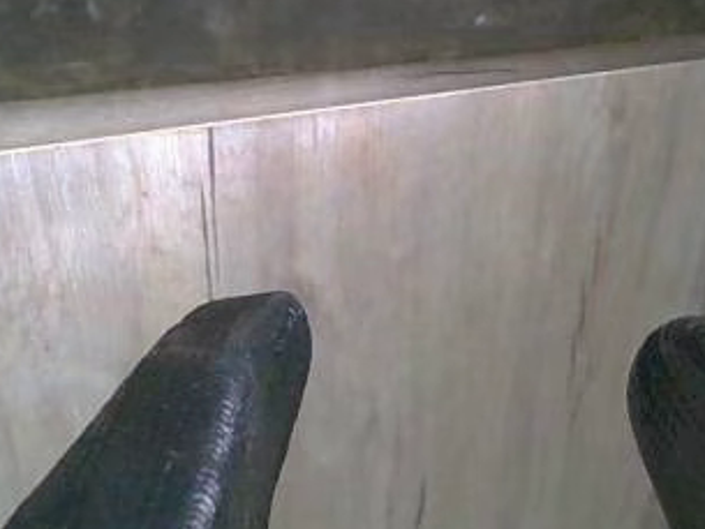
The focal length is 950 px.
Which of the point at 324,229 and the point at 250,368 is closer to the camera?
the point at 250,368

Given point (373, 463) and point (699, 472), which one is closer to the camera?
point (699, 472)

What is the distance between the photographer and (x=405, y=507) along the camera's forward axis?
24.19 inches

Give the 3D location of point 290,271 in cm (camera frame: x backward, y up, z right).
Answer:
(-47.7, -0.3, -3.1)

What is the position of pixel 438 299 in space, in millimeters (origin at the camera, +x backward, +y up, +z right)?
(-525, -19, 48)

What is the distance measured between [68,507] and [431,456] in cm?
54.7

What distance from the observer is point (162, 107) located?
0.411m

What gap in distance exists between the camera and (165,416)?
7.2 centimetres

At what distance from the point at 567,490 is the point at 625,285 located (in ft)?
0.590

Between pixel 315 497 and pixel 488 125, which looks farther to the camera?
pixel 315 497

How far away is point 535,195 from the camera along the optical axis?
510 mm

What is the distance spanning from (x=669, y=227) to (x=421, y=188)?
7.07 inches

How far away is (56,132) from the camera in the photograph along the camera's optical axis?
40.0 cm

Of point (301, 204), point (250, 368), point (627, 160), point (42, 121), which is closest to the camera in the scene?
point (250, 368)

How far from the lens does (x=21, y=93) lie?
1.266 ft

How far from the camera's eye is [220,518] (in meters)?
0.065

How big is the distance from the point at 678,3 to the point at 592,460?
0.335 m

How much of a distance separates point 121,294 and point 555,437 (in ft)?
1.070

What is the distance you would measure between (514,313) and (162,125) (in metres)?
0.243

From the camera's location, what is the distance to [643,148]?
52.2 centimetres

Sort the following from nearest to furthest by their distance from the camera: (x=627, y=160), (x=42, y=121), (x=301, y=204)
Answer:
(x=42, y=121), (x=301, y=204), (x=627, y=160)

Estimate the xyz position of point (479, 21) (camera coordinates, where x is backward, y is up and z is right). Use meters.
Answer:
(-0.441, 0.116, 0.060)

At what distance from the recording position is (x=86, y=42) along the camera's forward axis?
1.256 ft
